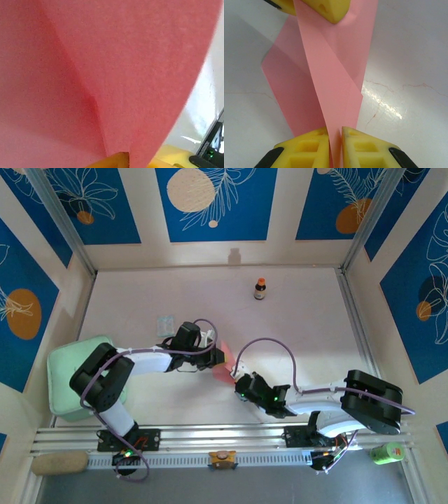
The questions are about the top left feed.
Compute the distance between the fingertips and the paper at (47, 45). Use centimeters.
It measures 7.4cm.

